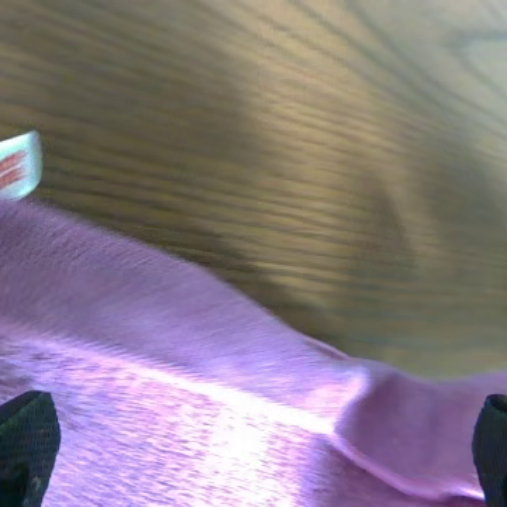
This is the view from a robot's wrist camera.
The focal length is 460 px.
Need to move the gripper toward the white tag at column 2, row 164 — which way sideways should it go?
left
After the gripper moves 3.4cm in its pointing direction, are the fingertips short of the point level with the white tag? Reply YES or NO.
YES.
